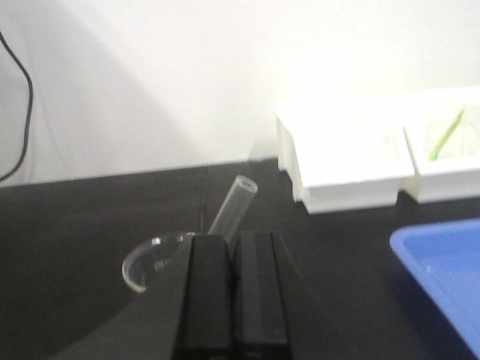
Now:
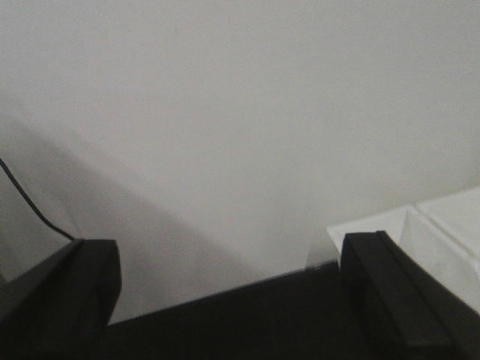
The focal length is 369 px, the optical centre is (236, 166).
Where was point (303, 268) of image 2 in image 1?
[245, 159]
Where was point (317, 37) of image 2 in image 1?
out of view
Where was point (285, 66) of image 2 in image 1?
out of view
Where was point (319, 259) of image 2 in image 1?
[262, 152]
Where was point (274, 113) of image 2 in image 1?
out of view
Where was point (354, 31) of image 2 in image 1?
out of view
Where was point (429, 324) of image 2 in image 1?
on the gripper
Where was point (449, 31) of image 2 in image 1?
out of view
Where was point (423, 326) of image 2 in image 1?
on the gripper
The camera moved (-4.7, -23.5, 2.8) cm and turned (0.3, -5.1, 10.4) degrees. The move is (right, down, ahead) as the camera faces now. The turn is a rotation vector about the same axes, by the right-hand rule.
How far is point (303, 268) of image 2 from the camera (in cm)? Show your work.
Match in image 1: (245, 159)
Lens distortion: small
Without the rotation = (245, 159) rotated by (-0.3, 5.1, -10.4) degrees = (277, 156)
Disparity in y = 156 − 268 = -112 px
Pixels from centre = 156 − 166 = -10 px
Depth = (focal length × move down − pixels from centre × move ahead) ÷ disparity = (369 × (-23.5) − (-10) × 2.8) ÷ (-112) = (-8671.5 − (-28)) ÷ (-112) = -8643.5 ÷ (-112) = 77.2 cm
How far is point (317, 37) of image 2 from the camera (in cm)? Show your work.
Match in image 1: out of view, so can't triangulate
Depth ≈ 62.4 cm
